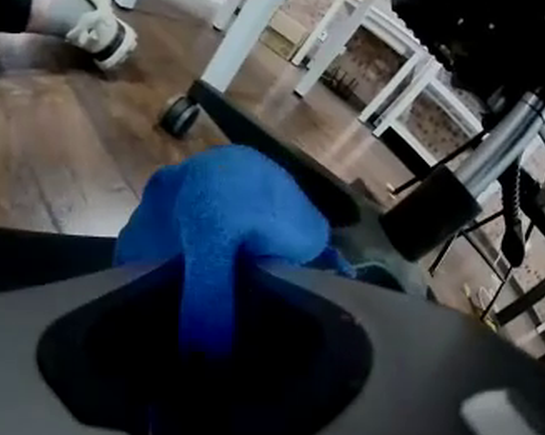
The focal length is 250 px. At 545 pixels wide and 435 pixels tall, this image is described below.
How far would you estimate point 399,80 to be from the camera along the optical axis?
1.694m

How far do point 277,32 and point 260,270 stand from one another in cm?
218.7

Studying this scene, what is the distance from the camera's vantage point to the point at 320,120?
1086mm

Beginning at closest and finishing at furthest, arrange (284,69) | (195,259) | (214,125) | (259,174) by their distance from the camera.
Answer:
(195,259), (259,174), (214,125), (284,69)

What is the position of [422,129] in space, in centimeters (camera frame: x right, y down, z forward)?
(145.9, -73.2, 223.1)

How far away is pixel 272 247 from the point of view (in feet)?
0.374

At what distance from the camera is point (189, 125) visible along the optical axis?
370mm

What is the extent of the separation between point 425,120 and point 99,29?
266.4 centimetres

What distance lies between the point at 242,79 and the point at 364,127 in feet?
4.111

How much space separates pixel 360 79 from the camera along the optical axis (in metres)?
2.248

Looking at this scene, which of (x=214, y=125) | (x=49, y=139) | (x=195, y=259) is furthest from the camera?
(x=214, y=125)

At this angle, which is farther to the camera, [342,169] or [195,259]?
[342,169]

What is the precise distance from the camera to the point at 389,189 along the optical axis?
1.087 m

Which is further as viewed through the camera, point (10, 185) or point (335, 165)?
point (335, 165)

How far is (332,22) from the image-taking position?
1.917 m

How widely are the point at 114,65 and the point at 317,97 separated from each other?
1341mm

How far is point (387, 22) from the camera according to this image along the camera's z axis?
153.5 cm

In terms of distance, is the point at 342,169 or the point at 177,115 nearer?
the point at 177,115

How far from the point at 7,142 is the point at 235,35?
0.484 meters

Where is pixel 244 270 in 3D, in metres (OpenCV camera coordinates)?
(-0.011, 0.022, 0.105)

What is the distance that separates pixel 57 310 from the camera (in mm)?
44

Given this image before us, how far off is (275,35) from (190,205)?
2.163 metres

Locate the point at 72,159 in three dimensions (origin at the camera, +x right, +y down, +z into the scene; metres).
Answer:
(-0.227, -0.053, 0.226)
